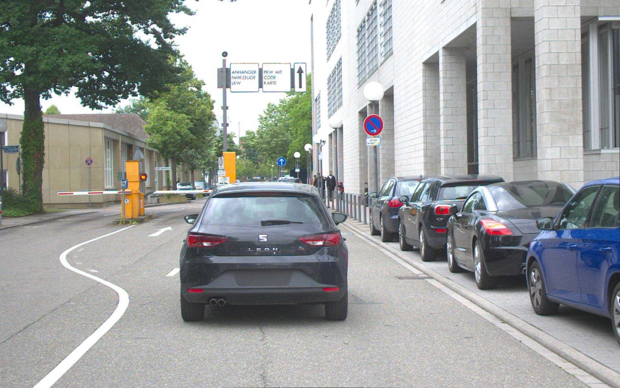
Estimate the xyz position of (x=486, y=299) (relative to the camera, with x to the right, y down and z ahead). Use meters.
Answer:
(2.17, 1.32, 13.45)

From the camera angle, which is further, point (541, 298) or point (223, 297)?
point (541, 298)

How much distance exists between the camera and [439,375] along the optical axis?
8.53 meters

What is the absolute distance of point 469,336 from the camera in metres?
10.6

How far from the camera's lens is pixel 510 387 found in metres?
8.14

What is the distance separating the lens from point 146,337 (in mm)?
10548

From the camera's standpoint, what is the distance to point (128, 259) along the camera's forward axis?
66.6 ft

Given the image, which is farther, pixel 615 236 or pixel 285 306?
pixel 285 306

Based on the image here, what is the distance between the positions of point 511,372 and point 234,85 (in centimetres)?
3145

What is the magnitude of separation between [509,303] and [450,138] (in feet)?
68.5

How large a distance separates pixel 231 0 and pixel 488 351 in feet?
138

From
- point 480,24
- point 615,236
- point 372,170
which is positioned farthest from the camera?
point 372,170

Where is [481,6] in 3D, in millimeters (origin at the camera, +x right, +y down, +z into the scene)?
(4003, -4202, 25564)

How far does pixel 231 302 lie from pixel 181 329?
2.73 ft

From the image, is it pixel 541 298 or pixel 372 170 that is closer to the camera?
pixel 541 298

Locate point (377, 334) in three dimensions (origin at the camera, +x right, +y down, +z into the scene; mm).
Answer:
(684, 1401, 10810)

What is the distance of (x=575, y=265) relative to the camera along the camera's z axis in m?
10.5

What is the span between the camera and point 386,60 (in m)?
48.1

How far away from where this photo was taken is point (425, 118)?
35.3m

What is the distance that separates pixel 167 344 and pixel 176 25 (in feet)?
128

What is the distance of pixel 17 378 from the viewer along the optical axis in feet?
27.4

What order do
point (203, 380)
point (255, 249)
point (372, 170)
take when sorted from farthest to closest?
point (372, 170) → point (255, 249) → point (203, 380)

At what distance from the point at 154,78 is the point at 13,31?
9.50m
